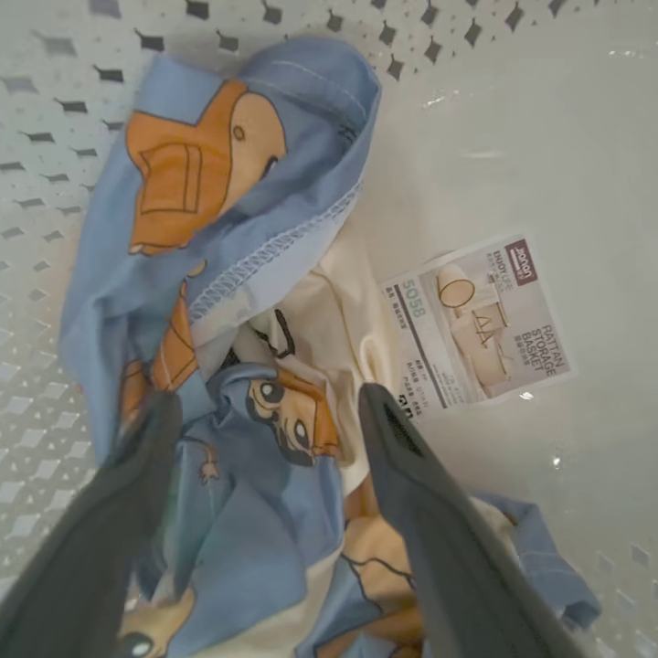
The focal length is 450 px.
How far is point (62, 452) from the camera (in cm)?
15.6
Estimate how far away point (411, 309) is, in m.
0.153
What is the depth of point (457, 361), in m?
0.153
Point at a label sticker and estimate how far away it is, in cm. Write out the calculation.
Pixel: (470, 302)
Opposite edges: (443, 256), (492, 403)
Span in the image = √((492 − 443)² + (403 − 256)²) = 155 px
True span ≈ 5.3 cm
Depth = focal length × true span / span in the image = 450 × 5.3 / 155 = 15.4 cm
